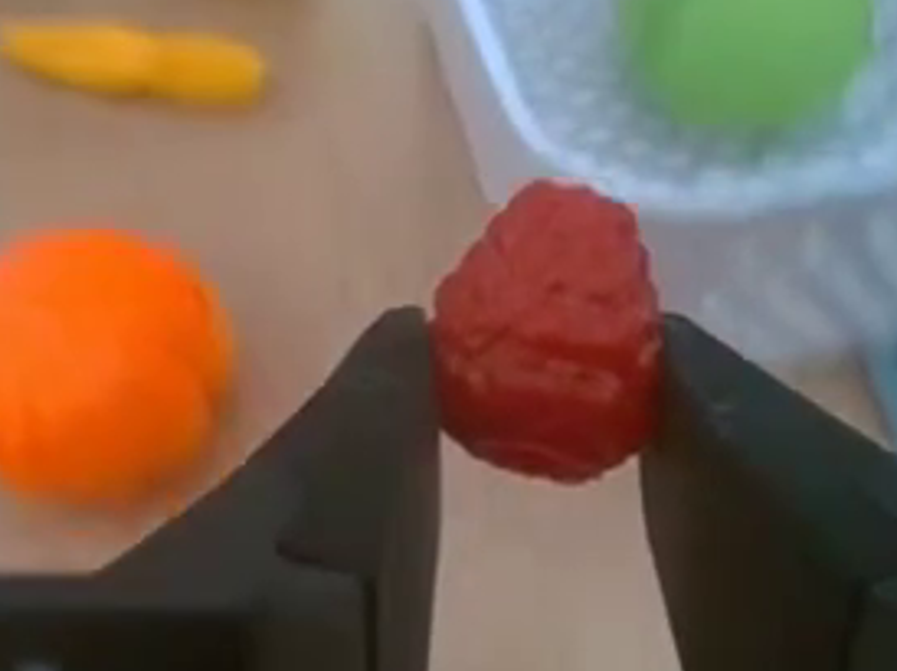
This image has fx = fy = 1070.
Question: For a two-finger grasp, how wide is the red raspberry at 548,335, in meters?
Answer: About 0.020m, judging by the image.

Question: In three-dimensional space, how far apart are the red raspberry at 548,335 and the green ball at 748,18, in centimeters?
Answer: Around 14.3cm, point to point.

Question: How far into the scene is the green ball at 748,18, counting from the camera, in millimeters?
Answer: About 214mm from the camera.

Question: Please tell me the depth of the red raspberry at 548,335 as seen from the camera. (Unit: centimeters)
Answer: 9.1cm, roughly.

